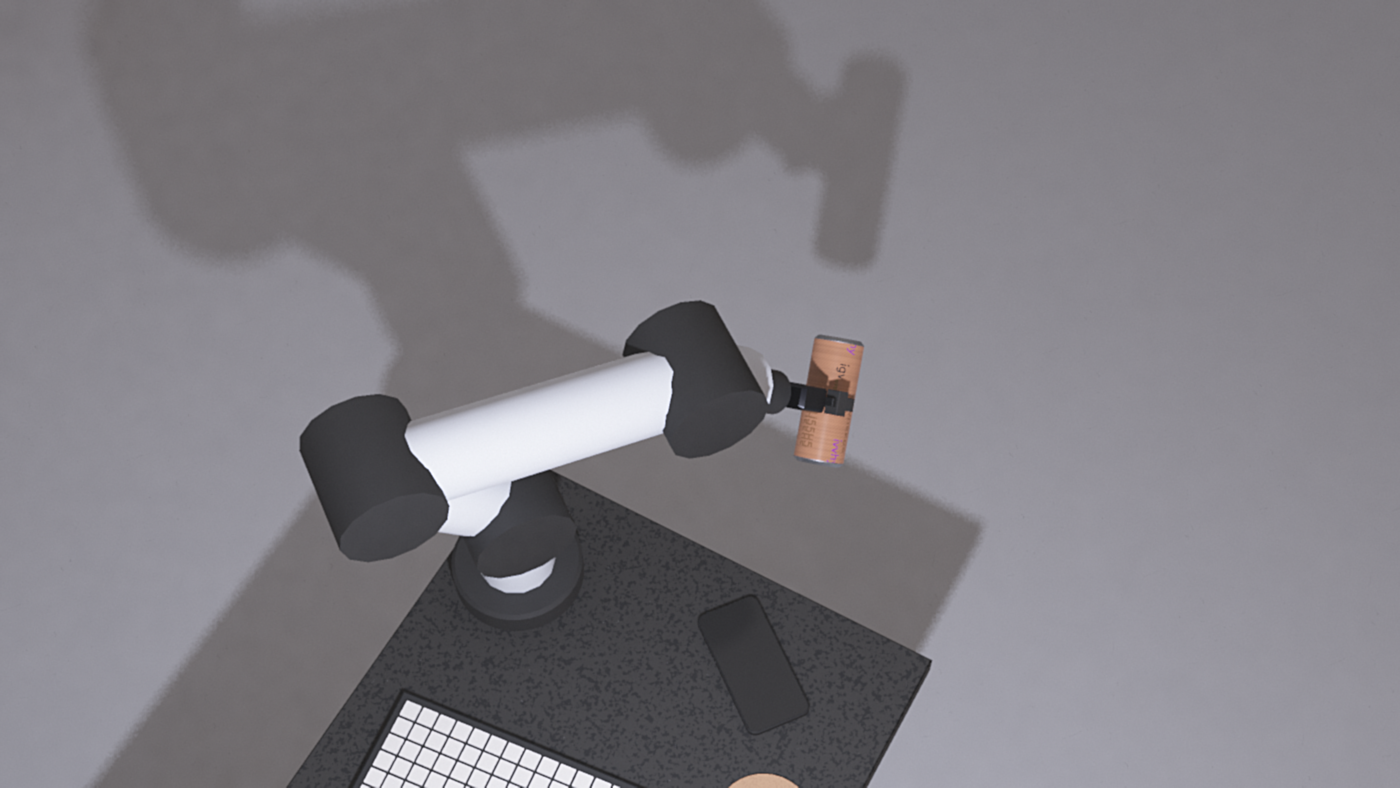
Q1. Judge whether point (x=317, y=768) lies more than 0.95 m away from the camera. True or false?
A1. true

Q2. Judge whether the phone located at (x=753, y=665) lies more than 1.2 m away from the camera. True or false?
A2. true

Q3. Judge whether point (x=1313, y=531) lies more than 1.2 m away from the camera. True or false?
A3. true

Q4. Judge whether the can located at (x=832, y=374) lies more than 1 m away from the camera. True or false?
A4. true

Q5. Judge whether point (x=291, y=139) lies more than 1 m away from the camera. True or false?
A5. true

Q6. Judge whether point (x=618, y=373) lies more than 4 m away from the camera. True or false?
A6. false

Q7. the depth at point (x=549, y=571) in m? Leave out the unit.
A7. 1.95

